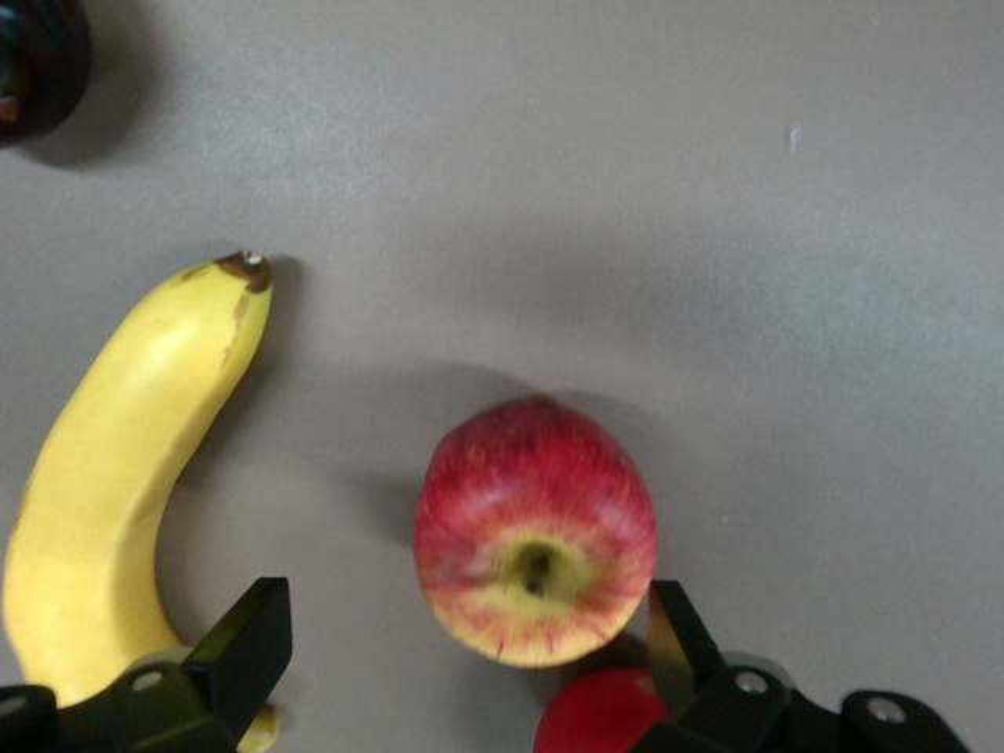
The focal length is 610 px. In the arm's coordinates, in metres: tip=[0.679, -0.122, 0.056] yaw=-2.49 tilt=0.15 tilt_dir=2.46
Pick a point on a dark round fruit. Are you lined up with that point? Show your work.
Dark round fruit: pixel (43, 32)
Spot straight below the gripper: (468, 613)
Gap right in the image ≈ -0.101 m
Gap up in the image ≈ 0.150 m
Image right, in the arm's axes = (cos(yaw), sin(yaw)) = (cos(-2.49), sin(-2.49)) = (-0.795, -0.606)
Image up, in the arm's axes = (-sin(yaw), cos(yaw)) = (0.606, -0.795)
Move = gap right · image right + gap up · image up = -0.101 · (-0.795, -0.606) + 0.150 · (0.606, -0.795) = (0.171, -0.058) m
Target = tip + move = (0.679, -0.122) + (0.171, -0.058) = (0.850, -0.180) m
Length of the move = √(0.171² + (-0.058)²) = 0.181 m
Lined up (within 0.02 m)? 0.181 ≥ 0.02, so no
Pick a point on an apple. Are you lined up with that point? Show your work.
Apple: pixel (538, 542)
Spot straight below the gripper: (468, 613)
Gap right in the image ≈ 0.018 m
Gap up in the image ≈ 0.022 m
Image right, in the arm's axes = (cos(yaw), sin(yaw)) = (cos(-2.49), sin(-2.49)) = (-0.795, -0.606)
Image up, in the arm's axes = (-sin(yaw), cos(yaw)) = (0.606, -0.795)
Move = gap right · image right + gap up · image up = 0.018 · (-0.795, -0.606) + 0.022 · (0.606, -0.795) = (-0.001, -0.028) m
Target = tip + move = (0.679, -0.122) + (-0.001, -0.028) = (0.678, -0.150) m
Length of the move = √((-0.001)² + (-0.028)²) = 0.028 m
Lined up (within 0.02 m)? 0.028 ≥ 0.02, so no
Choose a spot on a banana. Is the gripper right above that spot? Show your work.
Banana: pixel (82, 600)
Spot straight below the gripper: (468, 613)
Gap right in the image ≈ -0.122 m
Gap up in the image ≈ -0.009 m (measured parallel to the ground, though from here the point appears above the landing spot)
Image right, in the arm's axes = (cos(yaw), sin(yaw)) = (cos(-2.49), sin(-2.49)) = (-0.795, -0.606)
Image up, in the arm's axes = (-sin(yaw), cos(yaw)) = (0.606, -0.795)
Move = gap right · image right + gap up · image up = -0.122 · (-0.795, -0.606) + (-0.009) · (0.606, -0.795) = (0.092, 0.081) m
Target = tip + move = (0.679, -0.122) + (0.092, 0.081) = (0.771, -0.041) m
Length of the move = √(0.092² + 0.081²) = 0.123 m
Lined up (within 0.02 m)? 0.123 ≥ 0.02, so no
